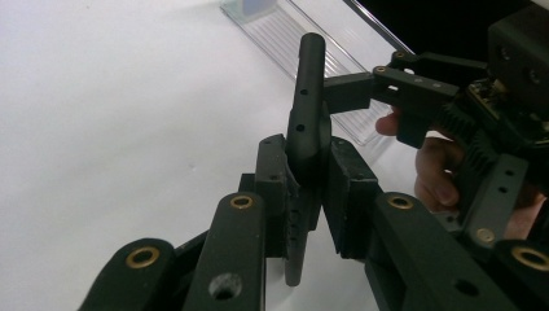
closest to cam between the spot at <334, 195> and the spot at <36, 79>? Answer: The spot at <334, 195>.
How far off is the spot at <361, 56> from whoever took this picture (mm)? No need to be exact. Answer: 414 millimetres.
whether the spot at <235, 43> is farther from the viewer than the spot at <488, 298>
(yes/no) Answer: Yes.
I'm wondering how far the spot at <334, 195> is from the spot at <361, 56>. In mm, please. No need to be exact. Answer: 379 millimetres.
Between the spot at <55, 100> and the spot at <235, 43>, what's the distance (mm)? No need to be exact. Answer: 190 millimetres.
Please tell me the depth of the spot at <30, 21> as seen from the camera. In mm, please. No need to be exact. Answer: 251 millimetres.
The spot at <55, 100> is how far from the camera (mm)? No need to be exact. Answer: 225 millimetres.
